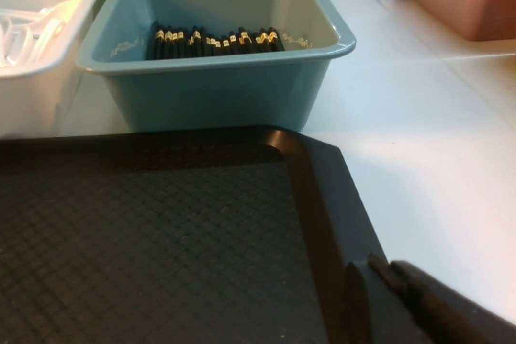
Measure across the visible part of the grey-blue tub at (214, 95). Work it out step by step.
Actual size ≈ 20.4 cm
Opposite edges: (79, 66), (328, 66)
Apparent size = 328 - 79 = 249 px
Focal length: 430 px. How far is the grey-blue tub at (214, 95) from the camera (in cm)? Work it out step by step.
Depth = focal length * actual size / apparent size = 430 * 20.4 / 249 = 35.2 cm
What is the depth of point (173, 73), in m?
0.36
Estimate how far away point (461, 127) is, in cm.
40.6
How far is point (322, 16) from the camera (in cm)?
40.3
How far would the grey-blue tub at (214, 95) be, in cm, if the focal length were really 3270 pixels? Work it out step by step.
Depth = focal length * actual size / apparent size = 3270 * 20.4 / 249 = 267.9 cm
